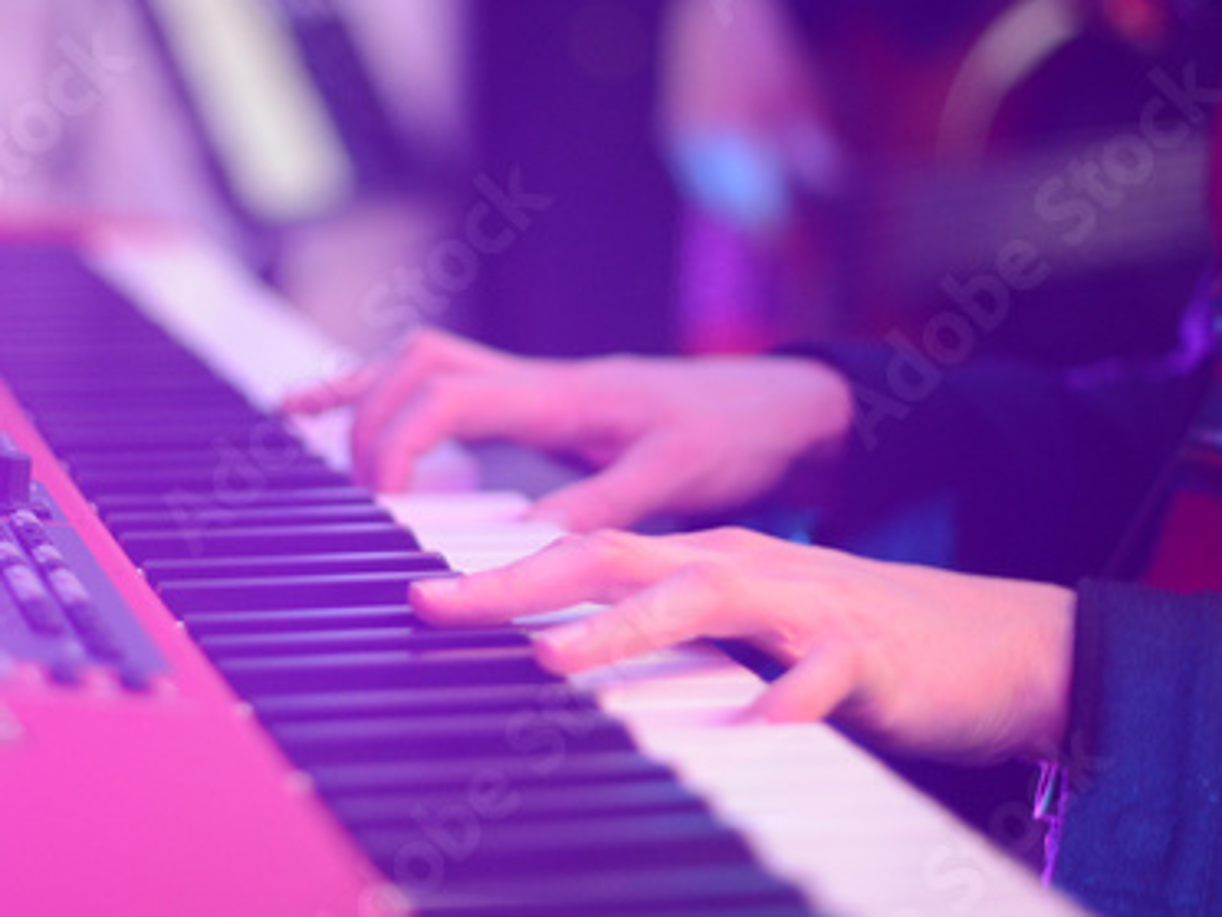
What's the minimum gripper opening that fits around the black piano key at pixel (x=579, y=843)? Tell me briefly.
Answer:
roughly 1.1 centimetres
how long the black piano key at pixel (x=579, y=843) is? Tell me briefly.
Answer:
around 9.0 centimetres
